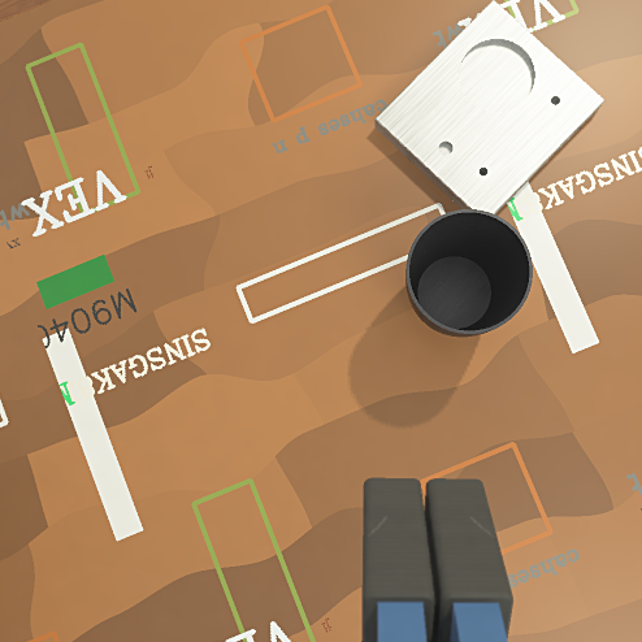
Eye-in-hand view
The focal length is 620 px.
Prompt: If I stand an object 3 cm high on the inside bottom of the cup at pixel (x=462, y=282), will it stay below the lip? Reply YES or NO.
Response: YES

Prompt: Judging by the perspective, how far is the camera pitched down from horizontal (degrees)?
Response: 81°

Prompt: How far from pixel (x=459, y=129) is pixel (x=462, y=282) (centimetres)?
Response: 7 cm

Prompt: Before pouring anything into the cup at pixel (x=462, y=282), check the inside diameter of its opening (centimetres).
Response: 5 cm

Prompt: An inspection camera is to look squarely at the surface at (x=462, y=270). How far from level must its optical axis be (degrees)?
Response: 90°

